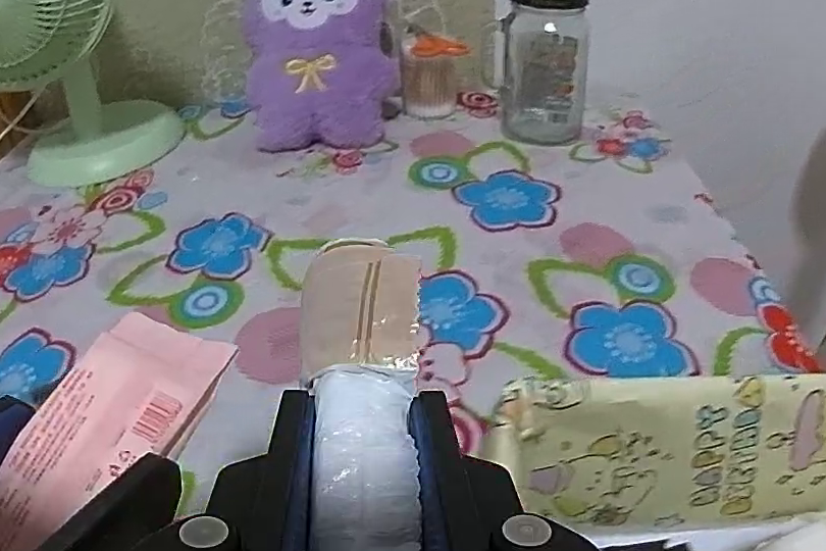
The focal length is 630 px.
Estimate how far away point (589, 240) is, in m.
0.420
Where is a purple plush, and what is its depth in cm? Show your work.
Location: (322, 76)
Opposite edges: (248, 43), (381, 36)
Apparent size = √((381 - 248)² + (43 - 36)²) = 133 px
Real size ≈ 12.2 cm
Depth = focal length · real size / apparent size = 630 · 12.2 / 133 = 57.8 cm
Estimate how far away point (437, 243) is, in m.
0.431
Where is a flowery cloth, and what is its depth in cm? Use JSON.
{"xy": [588, 259], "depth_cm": 40.3}
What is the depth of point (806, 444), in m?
0.184
